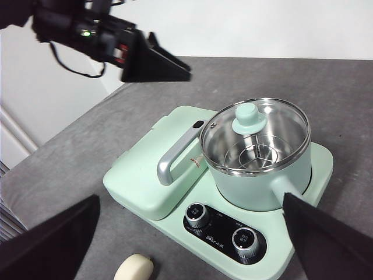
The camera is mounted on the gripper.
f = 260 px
The steel rack at (x=253, y=154) is located 11.7 inches from the end effector's fingertips.
